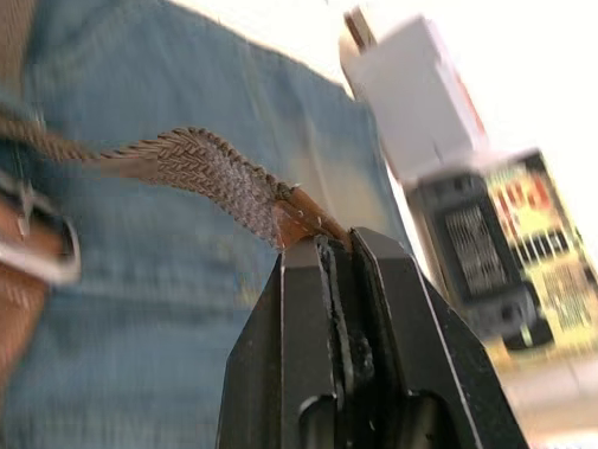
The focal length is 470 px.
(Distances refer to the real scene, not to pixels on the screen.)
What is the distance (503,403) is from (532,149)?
24.66 inches

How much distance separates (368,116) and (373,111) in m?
0.022

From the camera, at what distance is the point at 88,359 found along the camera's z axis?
0.200 meters

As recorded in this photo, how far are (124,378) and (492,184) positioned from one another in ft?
1.724

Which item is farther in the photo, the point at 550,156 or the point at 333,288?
the point at 550,156

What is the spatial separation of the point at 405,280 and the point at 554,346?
1.832 feet

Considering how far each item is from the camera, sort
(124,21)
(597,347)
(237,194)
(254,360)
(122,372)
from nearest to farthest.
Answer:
(254,360) < (237,194) < (122,372) < (124,21) < (597,347)

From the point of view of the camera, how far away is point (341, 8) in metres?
0.551

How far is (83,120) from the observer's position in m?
0.248

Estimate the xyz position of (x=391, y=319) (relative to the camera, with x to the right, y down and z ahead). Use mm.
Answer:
(13, 13, 63)

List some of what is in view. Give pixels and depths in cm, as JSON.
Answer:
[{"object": "buckle", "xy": [23, 232], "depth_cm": 16.4}]

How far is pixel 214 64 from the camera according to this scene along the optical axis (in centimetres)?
36.7

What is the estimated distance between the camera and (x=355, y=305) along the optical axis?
7.3cm

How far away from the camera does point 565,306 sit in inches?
21.18

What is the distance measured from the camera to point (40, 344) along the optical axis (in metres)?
0.187

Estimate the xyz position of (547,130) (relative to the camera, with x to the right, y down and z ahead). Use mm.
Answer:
(328, -123, 603)

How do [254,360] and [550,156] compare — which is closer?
[254,360]

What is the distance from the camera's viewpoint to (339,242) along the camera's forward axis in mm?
86
